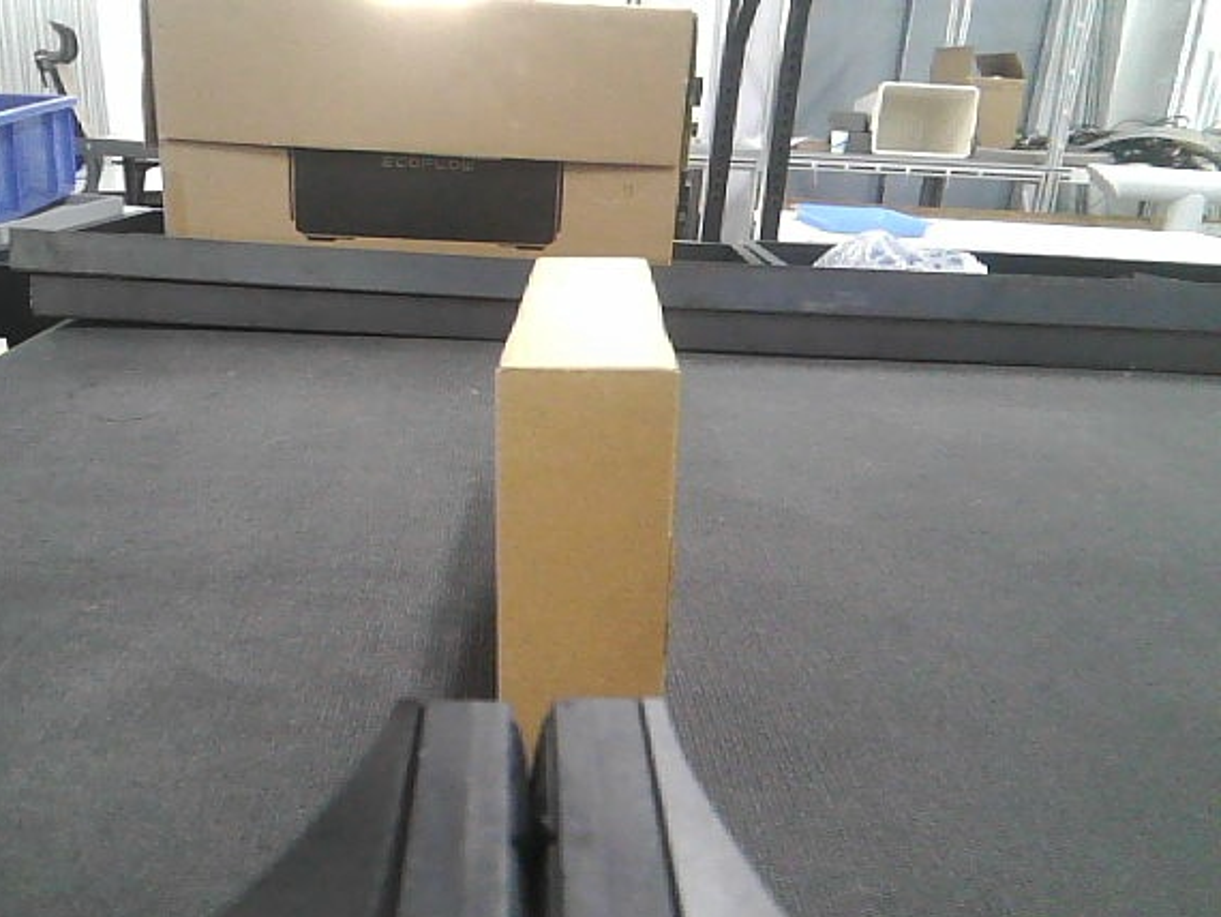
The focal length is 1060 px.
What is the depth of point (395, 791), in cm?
9.7
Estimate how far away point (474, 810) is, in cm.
9.3
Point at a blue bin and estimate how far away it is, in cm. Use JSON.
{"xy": [1, 166], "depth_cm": 160.6}
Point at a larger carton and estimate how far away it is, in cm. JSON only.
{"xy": [495, 127], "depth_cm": 95.4}
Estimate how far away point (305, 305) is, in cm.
97.5
